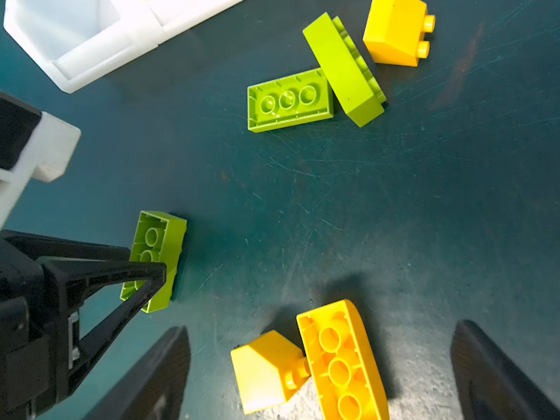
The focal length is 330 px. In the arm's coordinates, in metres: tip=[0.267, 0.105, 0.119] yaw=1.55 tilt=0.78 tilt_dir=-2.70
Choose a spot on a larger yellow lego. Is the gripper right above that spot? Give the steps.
Larger yellow lego: pixel (401, 23)
Where the gripper would land: (390, 300)
Gap right in the image: about 0.019 m
Gap up in the image: about 0.149 m
Image right, in the arm's axes = (cos(yaw), sin(yaw)) = (cos(1.55), sin(1.55)) = (0.021, 1.000)
Image up, in the arm's axes = (-sin(yaw), cos(yaw)) = (-1.000, 0.021)
Move = gap right * image right + gap up * image up = 0.019 * (0.021, 1.000) + 0.149 * (-1.000, 0.021) = (-0.149, 0.022) m
Target = tip + move = (0.267, 0.105) + (-0.149, 0.022) = (0.118, 0.127) m
Length of the move = sqrt((-0.149)^2 + 0.022^2) = 0.151 m
Lined up (within 0.02 m)? 0.151 >= 0.02, so no
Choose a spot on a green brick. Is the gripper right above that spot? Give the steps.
Green brick: pixel (288, 101)
Where the gripper would land: (390, 300)
Gap right in the image: about -0.065 m
Gap up in the image: about 0.125 m
Image right, in the arm's axes = (cos(yaw), sin(yaw)) = (cos(1.55), sin(1.55)) = (0.021, 1.000)
Image up, in the arm's axes = (-sin(yaw), cos(yaw)) = (-1.000, 0.021)
Move = gap right * image right + gap up * image up = -0.065 * (0.021, 1.000) + 0.125 * (-1.000, 0.021) = (-0.126, -0.062) m
Target = tip + move = (0.267, 0.105) + (-0.126, -0.062) = (0.141, 0.043) m
Length of the move = sqrt((-0.126)^2 + (-0.062)^2) = 0.140 m
Lined up (within 0.02 m)? 0.140 >= 0.02, so no
